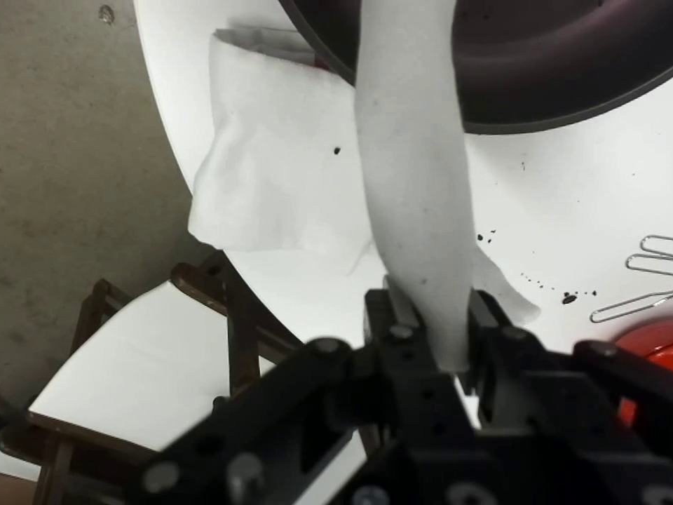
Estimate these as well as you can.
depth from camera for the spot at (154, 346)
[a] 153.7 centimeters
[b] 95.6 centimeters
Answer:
b
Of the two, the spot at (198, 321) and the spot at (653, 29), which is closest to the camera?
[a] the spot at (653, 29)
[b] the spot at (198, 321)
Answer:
a
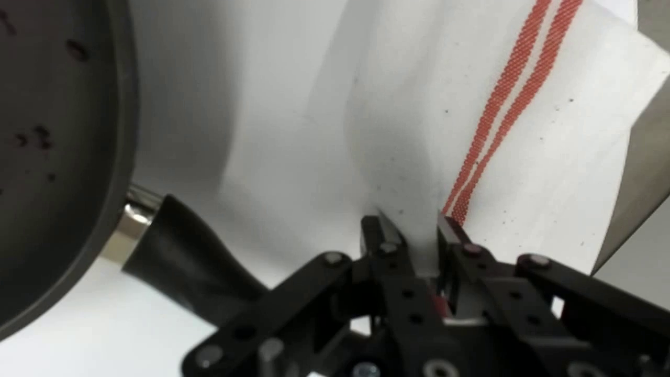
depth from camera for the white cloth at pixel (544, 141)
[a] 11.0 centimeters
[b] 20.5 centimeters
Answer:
b
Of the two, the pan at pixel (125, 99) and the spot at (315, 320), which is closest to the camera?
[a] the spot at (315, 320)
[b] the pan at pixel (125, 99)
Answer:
a
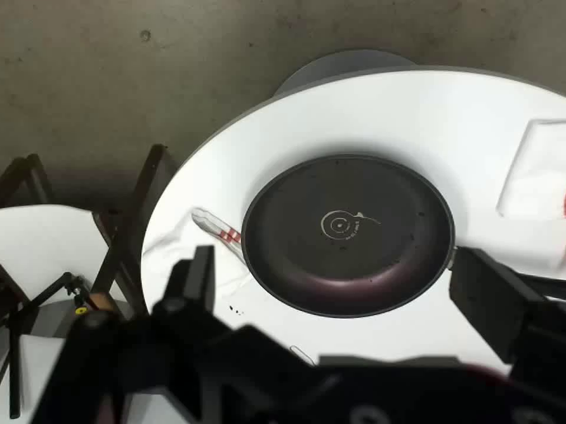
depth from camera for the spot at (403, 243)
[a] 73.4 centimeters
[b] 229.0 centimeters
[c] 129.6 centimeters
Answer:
a
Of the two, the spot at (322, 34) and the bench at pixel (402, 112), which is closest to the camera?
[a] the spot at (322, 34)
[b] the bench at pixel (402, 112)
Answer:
b
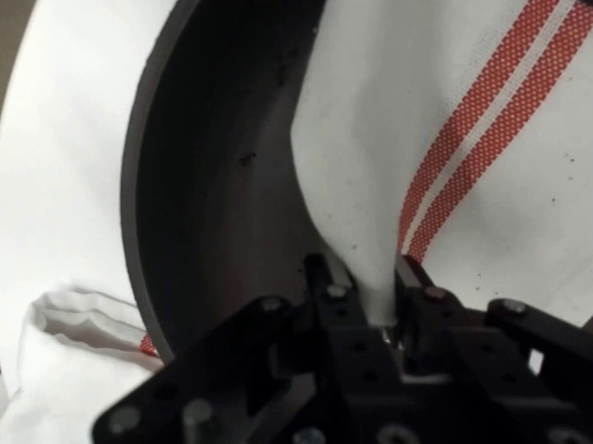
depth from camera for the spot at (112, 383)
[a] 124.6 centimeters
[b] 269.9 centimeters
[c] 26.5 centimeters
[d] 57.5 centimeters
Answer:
c
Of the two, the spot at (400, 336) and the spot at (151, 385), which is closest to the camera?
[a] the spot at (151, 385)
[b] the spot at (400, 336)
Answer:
a
